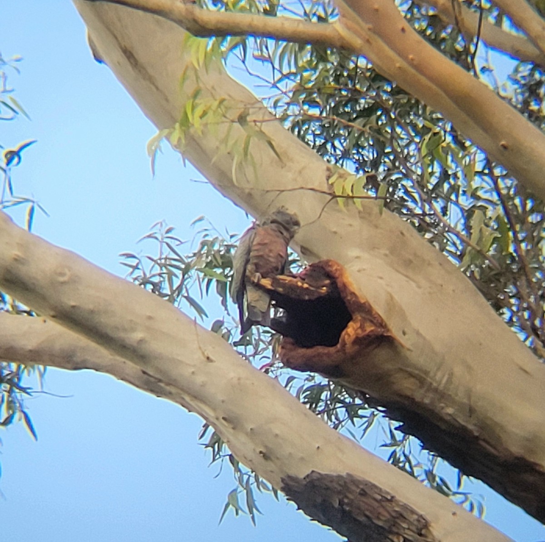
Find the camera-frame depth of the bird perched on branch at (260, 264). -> The image puts the bird perched on branch at (260, 264) at a depth of 8.0 ft.
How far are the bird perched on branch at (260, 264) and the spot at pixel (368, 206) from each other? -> From the bird perched on branch at (260, 264) to the spot at pixel (368, 206) it is 1.3 ft.
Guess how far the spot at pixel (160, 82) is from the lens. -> The camera sees the spot at pixel (160, 82) at a depth of 8.8 ft.
